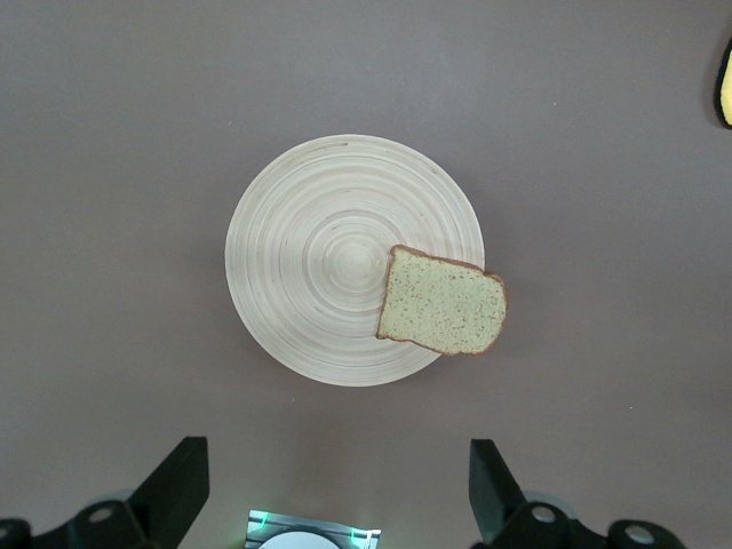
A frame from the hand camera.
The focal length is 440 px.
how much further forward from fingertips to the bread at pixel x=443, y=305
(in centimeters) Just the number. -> 35.3
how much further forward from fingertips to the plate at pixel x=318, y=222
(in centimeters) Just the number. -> 37.5
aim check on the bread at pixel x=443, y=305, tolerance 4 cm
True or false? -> False.
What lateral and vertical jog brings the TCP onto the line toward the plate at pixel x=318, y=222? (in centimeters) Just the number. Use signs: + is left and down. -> (5.1, -9.8)
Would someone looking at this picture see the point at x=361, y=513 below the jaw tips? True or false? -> True.
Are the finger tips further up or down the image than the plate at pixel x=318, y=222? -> Down.
